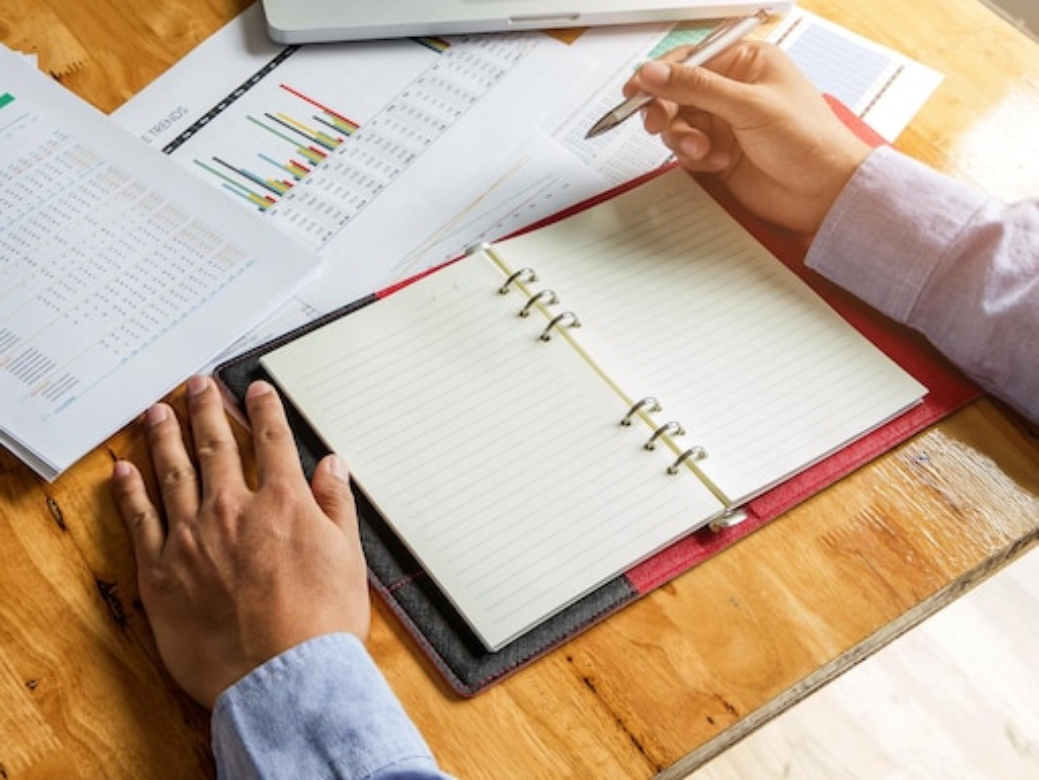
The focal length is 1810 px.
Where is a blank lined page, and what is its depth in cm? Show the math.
Pixel: (487, 446)
Edges: (337, 321), (632, 564)
Apparent size = √((632 − 337)² + (564 − 321)²) = 382 px
Physical size ≈ 17.7 cm
Depth = focal length × physical size ÷ apparent size = 1810 × 17.7 ÷ 382 = 83.9 cm
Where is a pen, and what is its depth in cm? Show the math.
Pixel: (693, 57)
Edges: (586, 136), (764, 9)
Apparent size = √((764 − 586)² + (136 − 9)²) = 219 px
Physical size ≈ 11.9 cm
Depth = focal length × physical size ÷ apparent size = 1810 × 11.9 ÷ 219 = 98.4 cm
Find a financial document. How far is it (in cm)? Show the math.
Pixel: (389, 144)
Edges: (122, 124), (653, 140)
Apparent size = √((653 − 122)² + (140 − 124)²) = 531 px
Physical size ≈ 28.6 cm
Depth = focal length × physical size ÷ apparent size = 1810 × 28.6 ÷ 531 = 97.5 cm
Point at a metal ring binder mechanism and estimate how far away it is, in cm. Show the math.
Pixel: (636, 408)
Edges: (485, 246), (740, 523)
Apparent size = √((740 − 485)² + (523 − 246)²) = 377 px
Physical size ≈ 17.6 cm
Depth = focal length × physical size ÷ apparent size = 1810 × 17.6 ÷ 377 = 84.5 cm
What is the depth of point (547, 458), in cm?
83.7
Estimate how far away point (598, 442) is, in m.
0.845
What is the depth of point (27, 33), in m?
1.004
